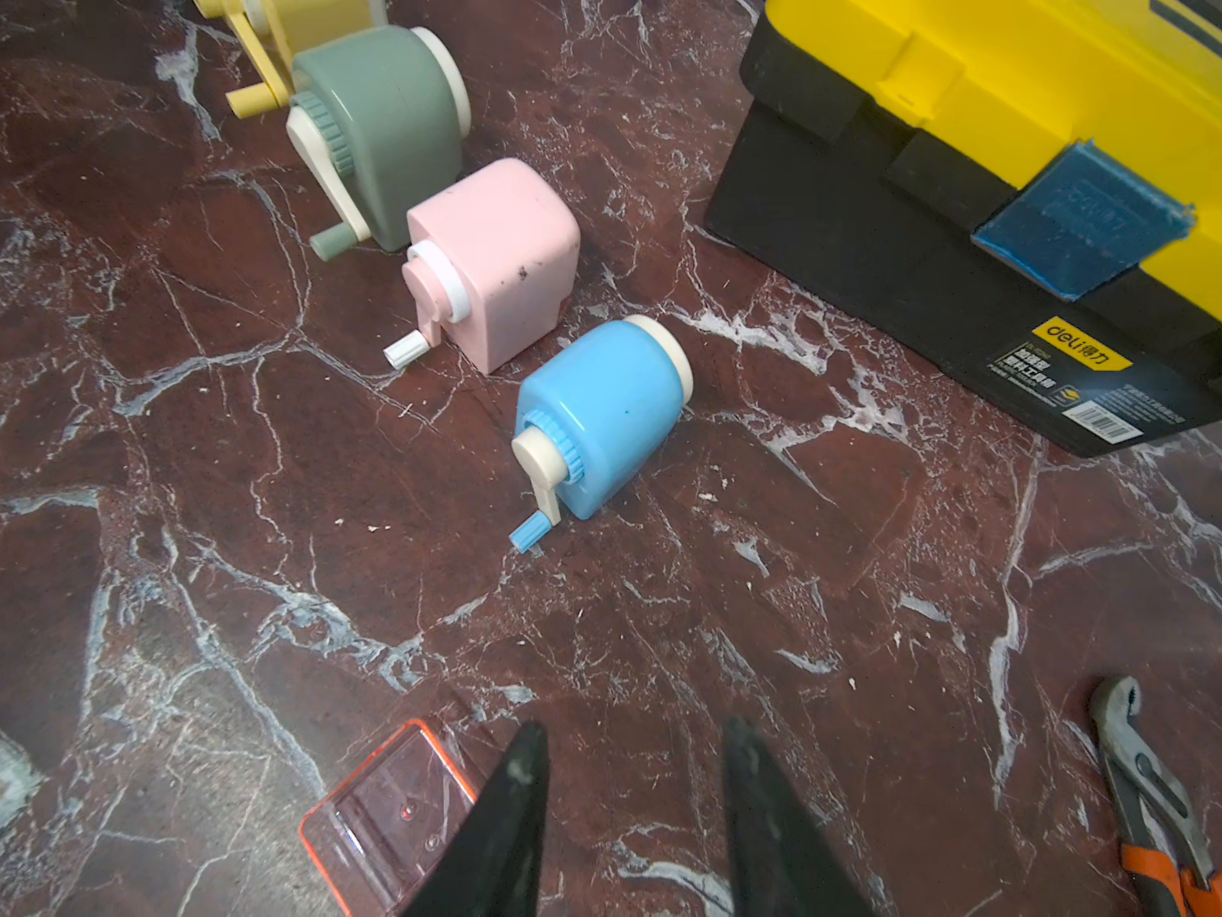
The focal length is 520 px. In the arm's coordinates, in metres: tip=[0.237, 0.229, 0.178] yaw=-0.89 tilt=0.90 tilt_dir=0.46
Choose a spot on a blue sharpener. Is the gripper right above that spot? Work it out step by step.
Blue sharpener: at (599, 419)
Spot straight below the gripper: (540, 711)
Error right in the image ≈ 0.006 m
Error up in the image ≈ 0.103 m
Image right, in the arm's axes = (cos(yaw), sin(yaw)) = (cos(-0.89), sin(-0.89)) = (0.629, -0.777)
Image up, in the arm's axes = (-sin(yaw), cos(yaw)) = (0.777, 0.629)
Move = error right * image right + error up * image up = 0.006 * (0.629, -0.777) + 0.103 * (0.777, 0.629) = (0.084, 0.060) m
Target = tip + move = (0.237, 0.229) + (0.084, 0.060) = (0.321, 0.289) m
Length of the move = sqrt(0.084^2 + 0.060^2) = 0.103 m
Lined up (within 0.02 m)? 0.103 >= 0.02, so no
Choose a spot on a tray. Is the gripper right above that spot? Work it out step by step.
Tray: at (381, 809)
Spot straight below the gripper: (540, 711)
Error right in the image ≈ -0.063 m
Error up in the image ≈ -0.035 m
Image right, in the arm's axes = (cos(yaw), sin(yaw)) = (cos(-0.89), sin(-0.89)) = (0.629, -0.777)
Image up, in the arm's axes = (-sin(yaw), cos(yaw)) = (0.777, 0.629)
Move = error right * image right + error up * image up = -0.063 * (0.629, -0.777) + (-0.035) * (0.777, 0.629) = (-0.067, 0.027) m
Target = tip + move = (0.237, 0.229) + (-0.067, 0.027) = (0.170, 0.256) m
Length of the move = sqrt((-0.067)^2 + 0.027^2) = 0.072 m
Lined up (within 0.02 m)? 0.072 >= 0.02, so no
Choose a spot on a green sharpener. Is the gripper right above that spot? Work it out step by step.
Green sharpener: at (381, 121)
Spot straight below the gripper: (540, 711)
Error right in the image ≈ -0.100 m
Error up in the image ≈ 0.232 m
Image right, in the arm's axes = (cos(yaw), sin(yaw)) = (cos(-0.89), sin(-0.89)) = (0.629, -0.777)
Image up, in the arm's axes = (-sin(yaw), cos(yaw)) = (0.777, 0.629)
Move = error right * image right + error up * image up = -0.100 * (0.629, -0.777) + 0.232 * (0.777, 0.629) = (0.117, 0.224) m
Target = tip + move = (0.237, 0.229) + (0.117, 0.224) = (0.354, 0.453) m
Length of the move = sqrt(0.117^2 + 0.224^2) = 0.253 m
Lined up (within 0.02 m)? 0.253 >= 0.02, so no
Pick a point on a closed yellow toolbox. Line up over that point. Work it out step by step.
Closed yellow toolbox: at (1063, 121)
Spot straight below the gripper: (540, 711)
Error right in the image ≈ 0.190 m
Error up in the image ≈ 0.223 m
Image right, in the arm's axes = (cos(yaw), sin(yaw)) = (cos(-0.89), sin(-0.89)) = (0.629, -0.777)
Image up, in the arm's axes = (-sin(yaw), cos(yaw)) = (0.777, 0.629)
Move = error right * image right + error up * image up = 0.190 * (0.629, -0.777) + 0.223 * (0.777, 0.629) = (0.293, -0.007) m
Target = tip + move = (0.237, 0.229) + (0.293, -0.007) = (0.530, 0.222) m
Length of the move = sqrt(0.293^2 + (-0.007)^2) = 0.293 m
Lined up already (within 0.02 m)? 0.293 >= 0.02, so no
